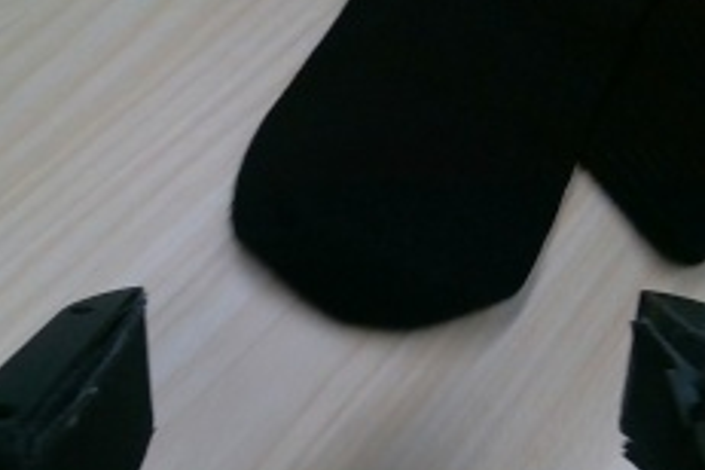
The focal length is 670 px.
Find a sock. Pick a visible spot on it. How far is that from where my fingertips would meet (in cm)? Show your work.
Where the fingertips would meet: at (386, 340), depth ≈ 11.4 cm
Sock: at (422, 135), depth ≈ 19.4 cm
Forward = object depth - fingertip depth = 19.4 - 11.4 = 8.0 cm
Right of the fingertips ≈ 1.8 cm
Down from the fingertips ≈ -5.5 cm
Distance = √(forward² + right² + down²) = √(8.0² + 1.8² + (-5.5)²) = 9.9 cm
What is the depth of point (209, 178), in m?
0.19
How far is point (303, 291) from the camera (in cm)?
17.2
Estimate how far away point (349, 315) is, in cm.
16.9
